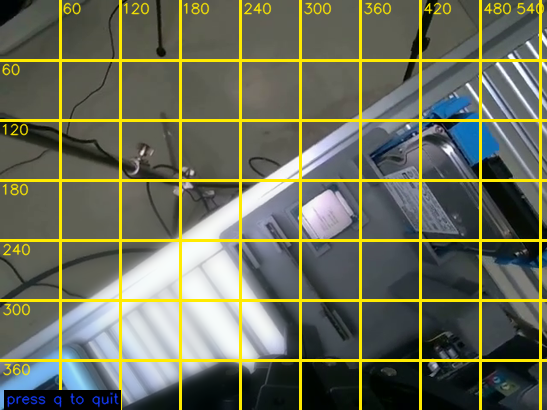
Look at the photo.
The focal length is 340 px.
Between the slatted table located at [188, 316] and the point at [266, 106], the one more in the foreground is the slatted table located at [188, 316].
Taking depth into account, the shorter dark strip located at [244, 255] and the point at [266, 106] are 0.985m apart.
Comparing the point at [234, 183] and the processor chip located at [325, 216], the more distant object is the point at [234, 183].
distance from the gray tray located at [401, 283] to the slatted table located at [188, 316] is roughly 0.220m
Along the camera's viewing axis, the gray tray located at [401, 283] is 0.332m out.
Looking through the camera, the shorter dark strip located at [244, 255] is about 0.323m away.
